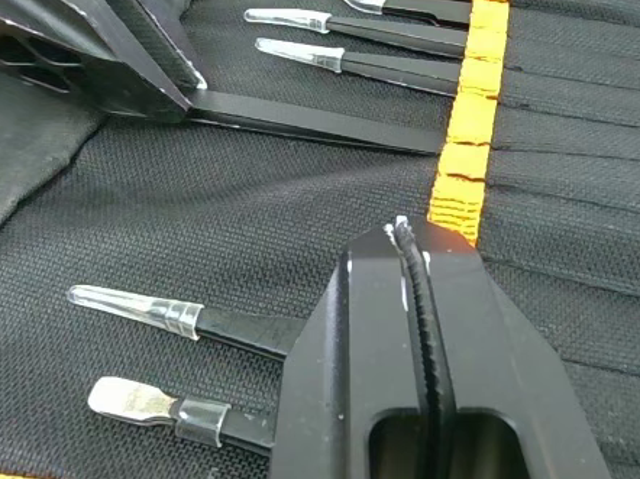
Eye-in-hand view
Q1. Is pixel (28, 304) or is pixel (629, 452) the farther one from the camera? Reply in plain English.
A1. That would be pixel (28, 304).

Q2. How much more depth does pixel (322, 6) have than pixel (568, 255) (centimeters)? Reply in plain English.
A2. By about 5.6 centimetres.

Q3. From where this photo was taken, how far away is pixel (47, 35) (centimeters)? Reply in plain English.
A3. About 11.2 centimetres from the camera.

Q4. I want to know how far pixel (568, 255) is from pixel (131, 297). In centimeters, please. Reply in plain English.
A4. approx 8.3 centimetres

